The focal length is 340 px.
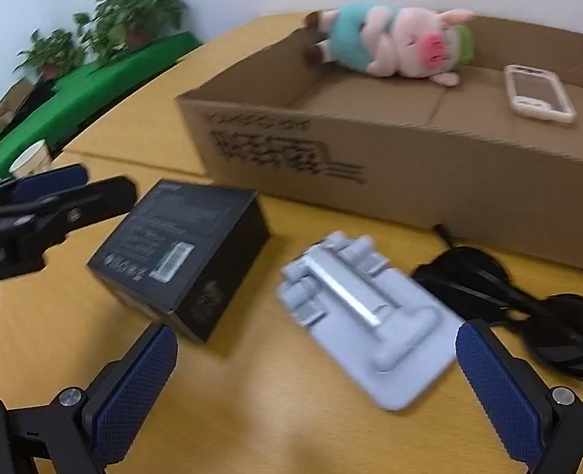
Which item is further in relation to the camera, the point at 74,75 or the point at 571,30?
the point at 74,75

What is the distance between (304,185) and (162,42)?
3.894 ft

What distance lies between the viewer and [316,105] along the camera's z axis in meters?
0.361

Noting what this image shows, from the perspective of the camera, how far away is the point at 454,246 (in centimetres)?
19.9

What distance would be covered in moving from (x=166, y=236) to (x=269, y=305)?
8.0 cm

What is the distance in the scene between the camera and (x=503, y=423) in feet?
0.220

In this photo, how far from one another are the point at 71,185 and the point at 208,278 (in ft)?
0.398

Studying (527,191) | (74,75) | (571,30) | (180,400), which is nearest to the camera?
(527,191)

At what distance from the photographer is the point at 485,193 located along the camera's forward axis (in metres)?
0.165

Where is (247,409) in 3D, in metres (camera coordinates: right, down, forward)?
(-0.025, 0.094, 0.167)

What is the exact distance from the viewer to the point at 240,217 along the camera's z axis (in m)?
0.211

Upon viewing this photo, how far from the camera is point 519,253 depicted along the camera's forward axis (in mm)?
186

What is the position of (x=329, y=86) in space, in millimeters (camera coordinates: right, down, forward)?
(45, -186, 390)

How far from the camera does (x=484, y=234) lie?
0.617 feet

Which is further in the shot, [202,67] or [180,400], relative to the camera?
[202,67]

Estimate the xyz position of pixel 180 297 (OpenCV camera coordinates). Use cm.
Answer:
(-6.1, 3.3, 17.7)

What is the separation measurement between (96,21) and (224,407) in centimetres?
138.8

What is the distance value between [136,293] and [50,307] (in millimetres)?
160

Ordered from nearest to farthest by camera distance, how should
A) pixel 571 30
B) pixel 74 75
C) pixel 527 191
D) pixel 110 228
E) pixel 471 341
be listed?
pixel 471 341
pixel 527 191
pixel 110 228
pixel 571 30
pixel 74 75

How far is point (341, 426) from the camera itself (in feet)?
0.493

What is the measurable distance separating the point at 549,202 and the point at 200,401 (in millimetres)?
225

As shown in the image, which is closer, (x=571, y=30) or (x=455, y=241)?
(x=455, y=241)

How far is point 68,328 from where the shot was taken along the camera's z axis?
0.235 metres
